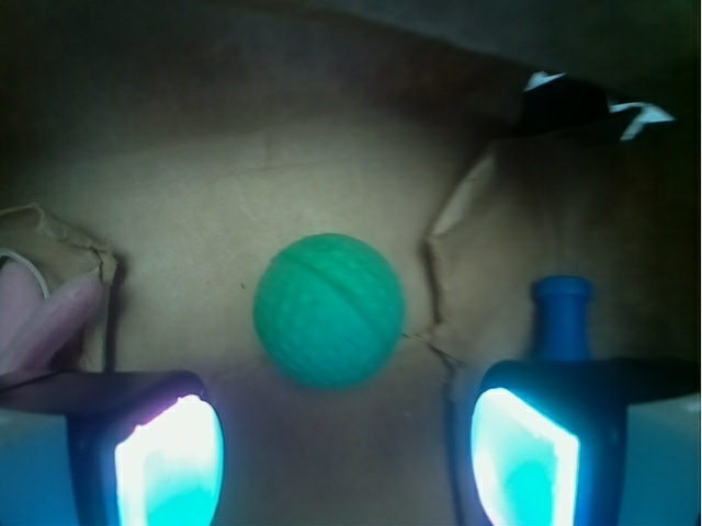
distance the point at (x=241, y=75) and the green ball @ (x=327, y=310)
Roughly is fine. Tell me briefly.
Straight-line distance, the point at (x=241, y=75) to the green ball @ (x=327, y=310): 8cm.
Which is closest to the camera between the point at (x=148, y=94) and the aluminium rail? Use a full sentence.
This image doesn't seem to have an aluminium rail in it.
